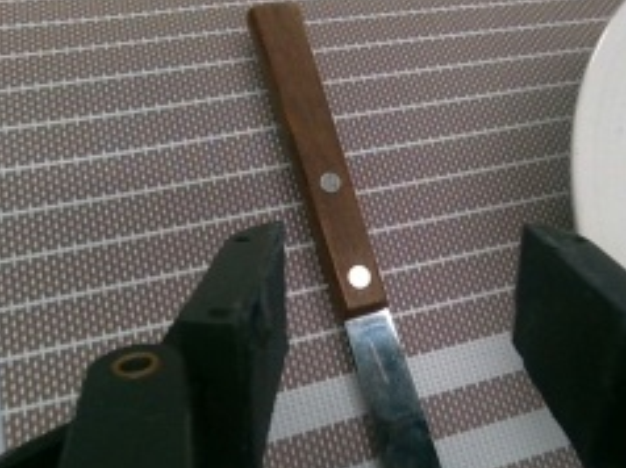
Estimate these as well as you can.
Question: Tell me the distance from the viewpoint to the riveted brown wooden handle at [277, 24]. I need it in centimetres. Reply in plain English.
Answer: The z-distance from the camera to the riveted brown wooden handle at [277, 24] is 17.6cm.

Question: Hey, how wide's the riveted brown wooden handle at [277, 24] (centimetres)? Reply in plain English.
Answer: From the image, the width of the riveted brown wooden handle at [277, 24] is estimated at 1.3cm.

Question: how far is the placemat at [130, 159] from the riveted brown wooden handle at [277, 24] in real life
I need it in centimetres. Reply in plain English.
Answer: The actual distance between the riveted brown wooden handle at [277, 24] and the placemat at [130, 159] is close to 6.1cm.

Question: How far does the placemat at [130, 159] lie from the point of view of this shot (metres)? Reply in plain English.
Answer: The camera sees the placemat at [130, 159] at a depth of 0.165m.

